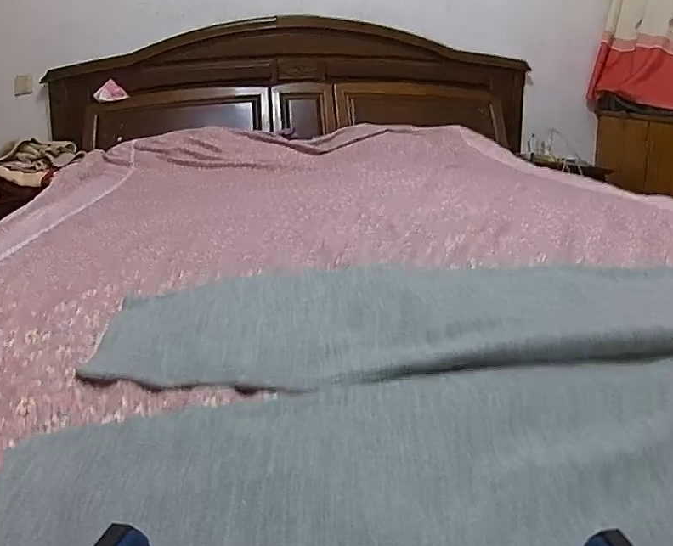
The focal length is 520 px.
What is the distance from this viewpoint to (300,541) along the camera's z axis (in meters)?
0.170

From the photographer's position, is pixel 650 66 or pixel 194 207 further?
pixel 650 66

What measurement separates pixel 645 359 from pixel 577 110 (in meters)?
2.718

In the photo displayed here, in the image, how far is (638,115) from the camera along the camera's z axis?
2.286 m

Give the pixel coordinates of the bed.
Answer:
[301,209]

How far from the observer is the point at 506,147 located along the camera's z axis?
246.3cm

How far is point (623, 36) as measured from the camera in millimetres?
2368

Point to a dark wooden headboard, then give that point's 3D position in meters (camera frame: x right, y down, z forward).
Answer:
(292, 81), at (-0.199, -0.866, 2.232)

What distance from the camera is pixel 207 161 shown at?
1666 millimetres

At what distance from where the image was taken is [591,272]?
0.470 meters

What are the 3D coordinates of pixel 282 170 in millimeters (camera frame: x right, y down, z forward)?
(-153, -296, 1464)

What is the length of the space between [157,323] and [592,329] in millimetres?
310

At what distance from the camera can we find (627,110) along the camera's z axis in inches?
92.98

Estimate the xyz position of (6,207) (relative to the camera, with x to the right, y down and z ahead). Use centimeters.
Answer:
(-122.9, -30.6, 167.4)

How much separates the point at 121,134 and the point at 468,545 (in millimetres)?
2291

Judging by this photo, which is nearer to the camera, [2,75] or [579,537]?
[579,537]

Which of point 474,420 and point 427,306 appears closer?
point 474,420

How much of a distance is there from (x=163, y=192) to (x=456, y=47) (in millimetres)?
1852

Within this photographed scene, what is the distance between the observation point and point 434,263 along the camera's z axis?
50.1cm
